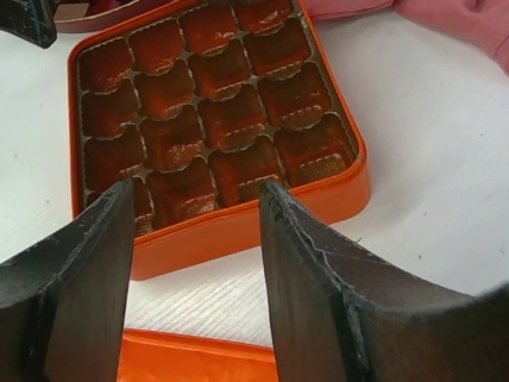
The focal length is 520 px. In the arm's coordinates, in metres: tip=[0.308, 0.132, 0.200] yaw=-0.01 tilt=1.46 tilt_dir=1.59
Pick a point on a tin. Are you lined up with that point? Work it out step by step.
Tin: pixel (211, 100)
Spot straight below the gripper: (294, 326)
Offset right in the image ≈ -0.037 m
Offset up in the image ≈ 0.143 m
Image right, in the arm's axes = (cos(yaw), sin(yaw)) = (cos(-0.01), sin(-0.01)) = (1.000, -0.010)
Image up, in the arm's axes = (-sin(yaw), cos(yaw)) = (0.010, 1.000)
Move = offset right × image right + offset up × image up = -0.037 × (1.000, -0.010) + 0.143 × (0.010, 1.000) = (-0.036, 0.143) m
New position = tip + move = (0.308, 0.132) + (-0.036, 0.143) = (0.272, 0.275) m
Distance to move = √((-0.036)² + 0.143²) = 0.147 m
Lined up (within 0.02 m)? 0.147 ≥ 0.02, so no
